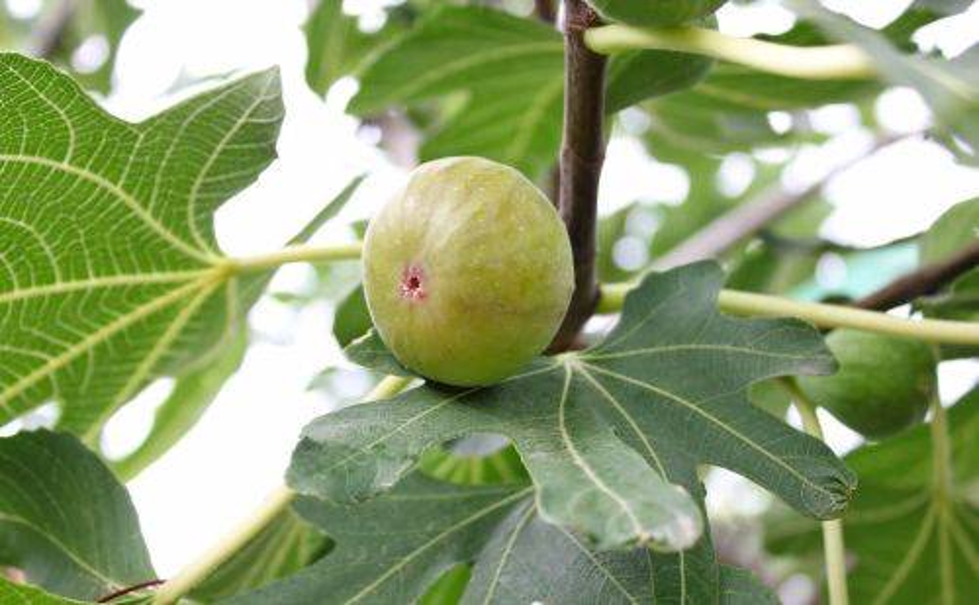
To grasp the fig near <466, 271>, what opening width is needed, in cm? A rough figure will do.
5
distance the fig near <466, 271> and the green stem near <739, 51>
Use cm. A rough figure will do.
7
